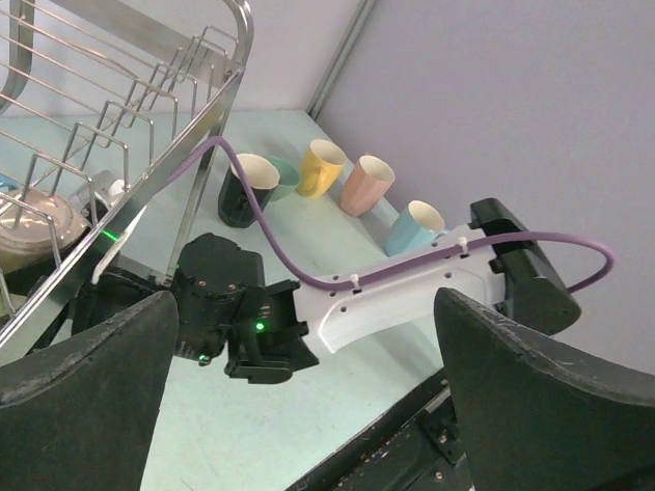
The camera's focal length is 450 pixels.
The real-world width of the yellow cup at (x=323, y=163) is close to 0.073 metres.
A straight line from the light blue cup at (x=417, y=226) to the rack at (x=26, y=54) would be 0.645 metres long.
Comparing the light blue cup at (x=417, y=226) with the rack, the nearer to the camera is the rack.
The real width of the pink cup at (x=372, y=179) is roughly 0.077 metres.
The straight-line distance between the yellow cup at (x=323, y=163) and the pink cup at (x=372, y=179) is 0.102 metres.
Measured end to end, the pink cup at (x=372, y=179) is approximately 0.130 metres.
